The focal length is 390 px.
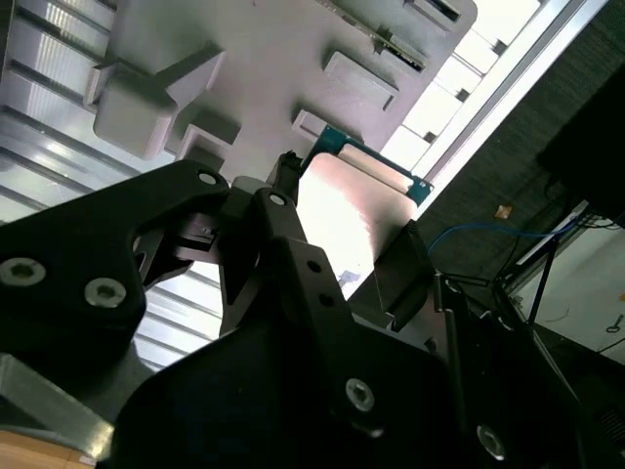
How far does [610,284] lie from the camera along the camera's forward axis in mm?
1239

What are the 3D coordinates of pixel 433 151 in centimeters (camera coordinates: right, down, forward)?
(10.2, -6.8, 32.4)

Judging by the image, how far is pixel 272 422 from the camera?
0.061 metres

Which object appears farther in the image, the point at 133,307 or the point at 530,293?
the point at 530,293

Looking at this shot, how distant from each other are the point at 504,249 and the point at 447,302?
1.378m

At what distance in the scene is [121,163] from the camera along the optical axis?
0.332 metres

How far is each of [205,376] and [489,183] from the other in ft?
4.240

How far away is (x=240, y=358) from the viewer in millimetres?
68

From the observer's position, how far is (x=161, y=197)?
9.2 cm

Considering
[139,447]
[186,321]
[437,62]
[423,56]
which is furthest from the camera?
[186,321]

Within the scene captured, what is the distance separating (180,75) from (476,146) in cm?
23.8

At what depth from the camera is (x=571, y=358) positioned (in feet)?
5.019

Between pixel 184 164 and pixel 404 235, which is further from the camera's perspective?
pixel 404 235

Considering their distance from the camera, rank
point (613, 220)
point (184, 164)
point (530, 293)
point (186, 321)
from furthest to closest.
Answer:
point (530, 293) > point (613, 220) > point (186, 321) > point (184, 164)

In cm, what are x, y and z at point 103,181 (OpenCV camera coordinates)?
(-18.5, -4.6, 34.1)

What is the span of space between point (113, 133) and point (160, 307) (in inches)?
11.48

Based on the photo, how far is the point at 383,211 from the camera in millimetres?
146

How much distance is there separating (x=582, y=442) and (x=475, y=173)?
3.998 ft

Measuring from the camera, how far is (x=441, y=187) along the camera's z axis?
0.339 m

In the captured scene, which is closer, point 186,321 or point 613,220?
point 186,321

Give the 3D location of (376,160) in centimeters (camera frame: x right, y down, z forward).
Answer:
(2.5, -2.7, 14.6)

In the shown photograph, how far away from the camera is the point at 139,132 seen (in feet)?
0.555

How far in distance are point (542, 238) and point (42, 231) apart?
3.924 ft
